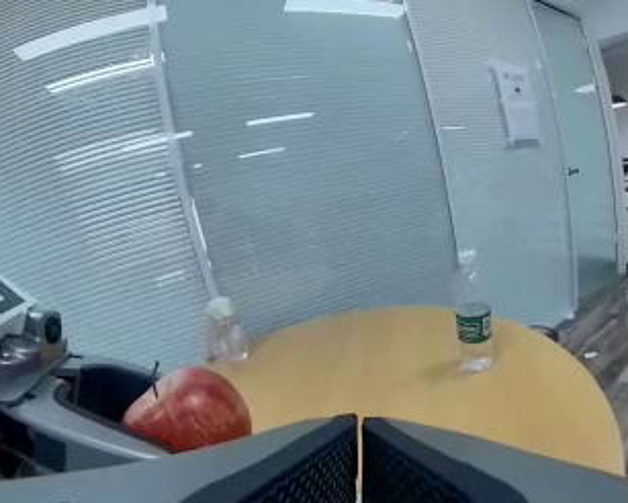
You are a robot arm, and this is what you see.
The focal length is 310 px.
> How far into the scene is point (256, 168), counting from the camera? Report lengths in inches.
In camera coordinates, point (256, 168) has a depth of 42.4 inches.
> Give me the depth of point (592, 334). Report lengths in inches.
From where the picture was taken, point (592, 334) is about 57.0 inches away.
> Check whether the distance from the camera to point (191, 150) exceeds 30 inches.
yes
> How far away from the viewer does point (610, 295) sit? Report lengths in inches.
Point (610, 295) is at a depth of 68.8 inches.
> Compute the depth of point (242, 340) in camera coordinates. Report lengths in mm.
Looking through the camera, point (242, 340) is about 865 millimetres away.
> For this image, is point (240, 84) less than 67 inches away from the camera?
yes
